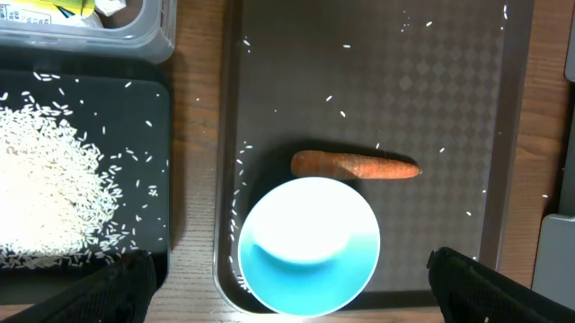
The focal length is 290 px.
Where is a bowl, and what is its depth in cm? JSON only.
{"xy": [308, 251], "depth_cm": 28.5}
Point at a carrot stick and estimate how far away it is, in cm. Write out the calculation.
Position in the image: (314, 162)
Edge pixels: (355, 177), (357, 154)
Apparent size = √((357 − 355)² + (177 − 154)²) = 23 px
Real size ≈ 2.3 cm
Distance from the camera = focal length × real size ÷ apparent size = 290 × 2.3 ÷ 23 = 29.0 cm
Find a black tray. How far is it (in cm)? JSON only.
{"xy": [422, 82], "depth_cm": 29.2}
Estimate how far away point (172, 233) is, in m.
0.267
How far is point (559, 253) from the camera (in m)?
0.314
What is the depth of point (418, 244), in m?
0.306
